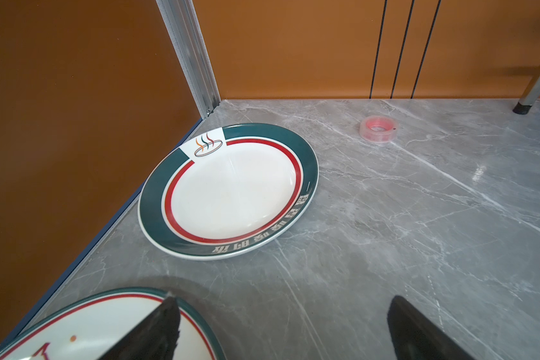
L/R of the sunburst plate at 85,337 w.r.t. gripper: Left
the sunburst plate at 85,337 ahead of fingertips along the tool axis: 3.7 cm
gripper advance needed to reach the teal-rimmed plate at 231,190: 16.6 cm
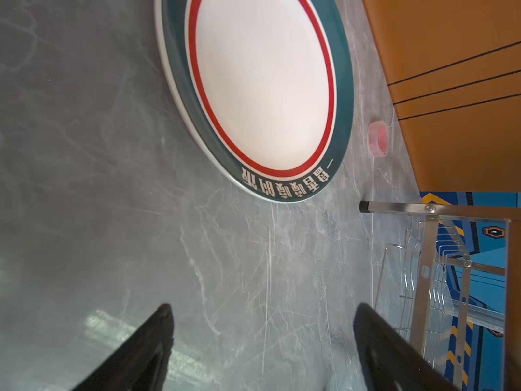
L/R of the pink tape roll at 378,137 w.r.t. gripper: Right
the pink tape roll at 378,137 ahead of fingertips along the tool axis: 24.9 cm
